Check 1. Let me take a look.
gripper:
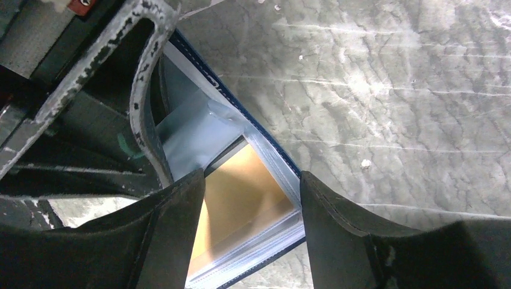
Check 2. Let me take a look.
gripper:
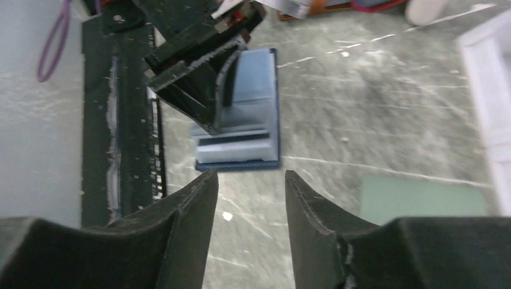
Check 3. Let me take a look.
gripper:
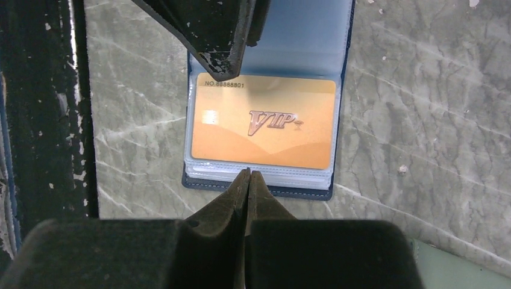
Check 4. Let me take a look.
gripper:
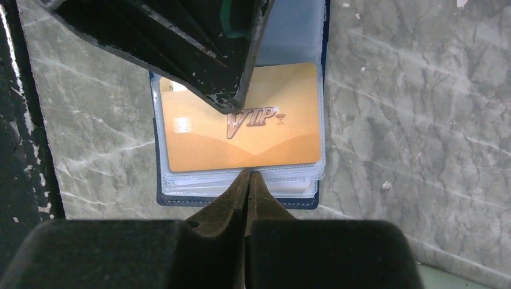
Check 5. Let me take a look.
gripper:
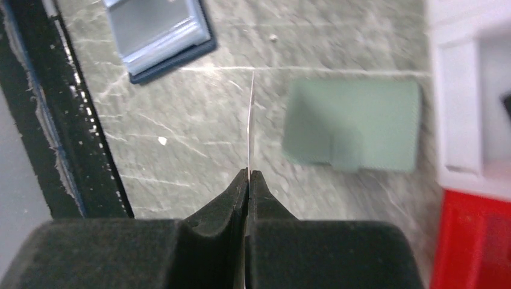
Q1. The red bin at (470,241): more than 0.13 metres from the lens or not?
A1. yes

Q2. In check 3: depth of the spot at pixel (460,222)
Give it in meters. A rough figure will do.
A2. 0.18

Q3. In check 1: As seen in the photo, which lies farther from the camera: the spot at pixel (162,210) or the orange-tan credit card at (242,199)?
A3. orange-tan credit card at (242,199)

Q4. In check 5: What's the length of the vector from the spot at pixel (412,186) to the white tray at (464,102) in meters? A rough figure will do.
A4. 0.09

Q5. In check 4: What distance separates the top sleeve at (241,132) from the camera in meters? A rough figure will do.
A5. 0.14

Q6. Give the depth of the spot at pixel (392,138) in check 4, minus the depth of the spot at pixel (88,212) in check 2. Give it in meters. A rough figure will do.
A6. -0.18

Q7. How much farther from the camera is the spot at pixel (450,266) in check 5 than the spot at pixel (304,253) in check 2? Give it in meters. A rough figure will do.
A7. 0.12

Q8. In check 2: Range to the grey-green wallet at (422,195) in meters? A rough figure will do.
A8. 0.24

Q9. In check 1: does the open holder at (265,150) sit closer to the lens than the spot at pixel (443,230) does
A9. no

